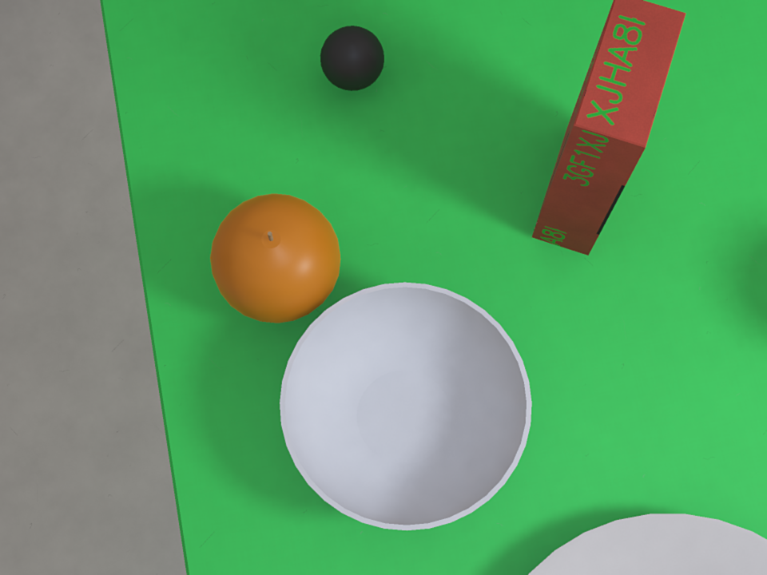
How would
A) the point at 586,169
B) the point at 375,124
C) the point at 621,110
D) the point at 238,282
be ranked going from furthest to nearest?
1. the point at 375,124
2. the point at 238,282
3. the point at 586,169
4. the point at 621,110

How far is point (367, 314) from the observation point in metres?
0.770

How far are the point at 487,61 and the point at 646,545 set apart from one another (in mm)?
339

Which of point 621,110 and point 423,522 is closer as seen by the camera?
point 621,110

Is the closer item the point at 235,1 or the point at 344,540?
the point at 344,540

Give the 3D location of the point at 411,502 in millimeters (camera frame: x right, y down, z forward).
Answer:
(17, 130, 747)

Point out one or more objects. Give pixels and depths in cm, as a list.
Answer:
- bowl [405, 406]: 77.7 cm
- box [609, 122]: 64.3 cm

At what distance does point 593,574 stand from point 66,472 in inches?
36.20

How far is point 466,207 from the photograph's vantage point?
32.27 inches

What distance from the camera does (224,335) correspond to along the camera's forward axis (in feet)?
2.602

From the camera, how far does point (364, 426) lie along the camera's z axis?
2.536 feet

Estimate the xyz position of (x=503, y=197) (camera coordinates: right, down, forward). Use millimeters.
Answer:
(80, -60, 822)

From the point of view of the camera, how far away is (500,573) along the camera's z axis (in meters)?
0.752

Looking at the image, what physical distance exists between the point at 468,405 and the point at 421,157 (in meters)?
0.172

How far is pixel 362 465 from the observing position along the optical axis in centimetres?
76.5

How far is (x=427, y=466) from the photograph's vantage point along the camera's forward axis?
0.765 m

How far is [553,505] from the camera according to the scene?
76.3 centimetres

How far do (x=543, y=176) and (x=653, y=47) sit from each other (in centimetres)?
18.2
